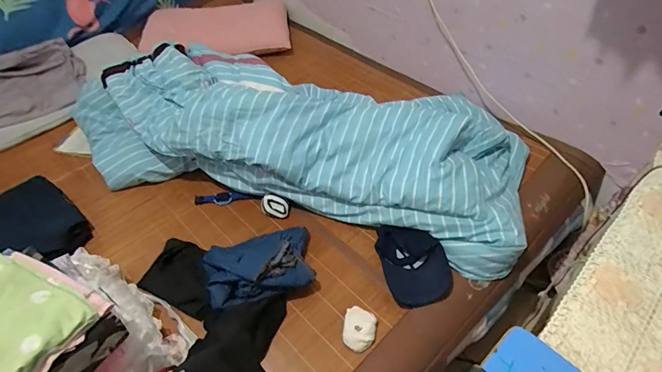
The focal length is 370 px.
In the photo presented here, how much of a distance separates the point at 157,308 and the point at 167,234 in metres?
0.258

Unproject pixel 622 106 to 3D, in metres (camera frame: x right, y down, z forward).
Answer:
(0.814, -0.223, 1.047)

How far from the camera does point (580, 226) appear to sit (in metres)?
1.211

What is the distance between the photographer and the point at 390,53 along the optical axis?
162.3cm

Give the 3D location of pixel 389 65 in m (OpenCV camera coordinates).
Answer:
(0.257, -0.535, 1.658)

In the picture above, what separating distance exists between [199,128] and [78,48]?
1178mm

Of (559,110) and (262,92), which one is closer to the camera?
(262,92)

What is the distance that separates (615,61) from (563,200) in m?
0.395

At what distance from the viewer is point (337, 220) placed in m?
1.087

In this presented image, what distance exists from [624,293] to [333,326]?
0.582 m

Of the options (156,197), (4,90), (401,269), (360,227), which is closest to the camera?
(401,269)

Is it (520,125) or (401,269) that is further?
(520,125)

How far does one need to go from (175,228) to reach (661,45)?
1393mm

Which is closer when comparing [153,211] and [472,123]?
[472,123]

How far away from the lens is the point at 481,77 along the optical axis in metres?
1.301

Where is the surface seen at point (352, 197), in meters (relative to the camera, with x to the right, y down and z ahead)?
(0.059, 0.031, 1.037)

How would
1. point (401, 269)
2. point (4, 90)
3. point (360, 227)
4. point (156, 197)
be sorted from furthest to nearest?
point (4, 90), point (156, 197), point (360, 227), point (401, 269)

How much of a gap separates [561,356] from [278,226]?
0.748m

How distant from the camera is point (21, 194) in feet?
3.668

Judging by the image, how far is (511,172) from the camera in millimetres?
1105

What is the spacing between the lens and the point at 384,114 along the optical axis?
3.628ft

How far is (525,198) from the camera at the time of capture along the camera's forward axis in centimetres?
109.8

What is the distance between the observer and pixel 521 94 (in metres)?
1.247
